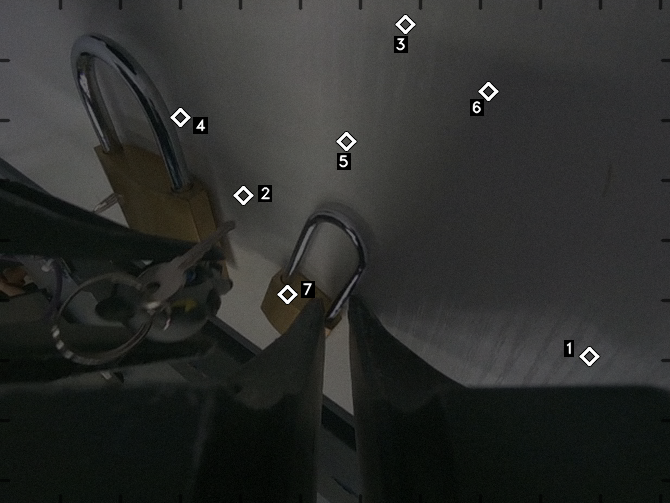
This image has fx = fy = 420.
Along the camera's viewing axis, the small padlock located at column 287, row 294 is 15.6 centimeters out.
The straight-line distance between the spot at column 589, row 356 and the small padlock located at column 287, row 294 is 9.7 centimeters.
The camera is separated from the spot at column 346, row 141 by 10.9 centimeters.
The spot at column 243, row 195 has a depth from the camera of 15.6 centimeters.
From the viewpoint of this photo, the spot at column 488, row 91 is 7.9 centimeters away.
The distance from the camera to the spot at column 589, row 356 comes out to 10.0 centimeters.
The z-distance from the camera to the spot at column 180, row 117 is 15.2 centimeters.
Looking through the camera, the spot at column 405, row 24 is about 8.2 centimeters away.
